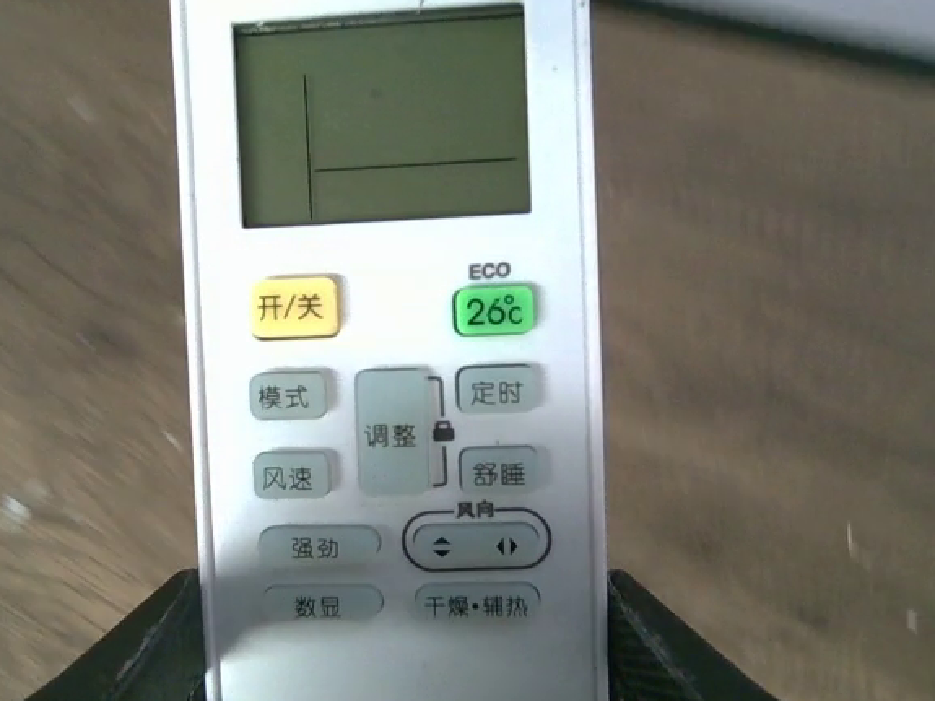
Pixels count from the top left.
Which way do you tap the yellow button at column 295, row 309, left or right in this view, to open the gap between it and the green button at column 493, row 309? Answer: Left
Seen from in front of a backlit sign showing this photo, does the yellow button at column 295, row 309 appear to the left or right of the green button at column 493, row 309? Answer: Left
If this photo were flipped upside down, would the green button at column 493, row 309 appear above the grey-green display? Answer: Yes
Treating the image as a 2D array with row 0 at the bottom, is the green button at column 493, row 309 in a lower-numbered row than the grey-green display? Answer: Yes
